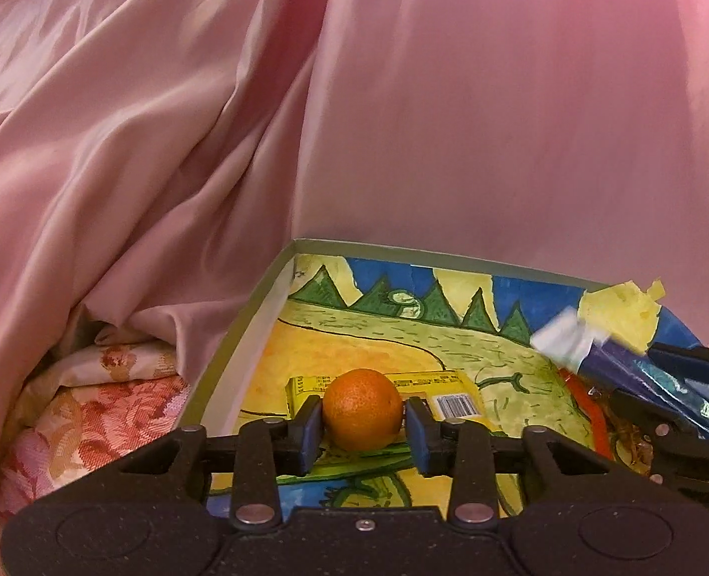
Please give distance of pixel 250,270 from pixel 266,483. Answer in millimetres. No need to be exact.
262mm
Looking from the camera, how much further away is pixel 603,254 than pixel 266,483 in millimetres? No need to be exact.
293mm
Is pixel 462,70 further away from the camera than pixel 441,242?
no
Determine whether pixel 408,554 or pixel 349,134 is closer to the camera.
pixel 408,554
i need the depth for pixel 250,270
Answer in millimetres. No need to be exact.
315mm
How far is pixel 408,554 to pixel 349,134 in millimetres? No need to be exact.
278mm
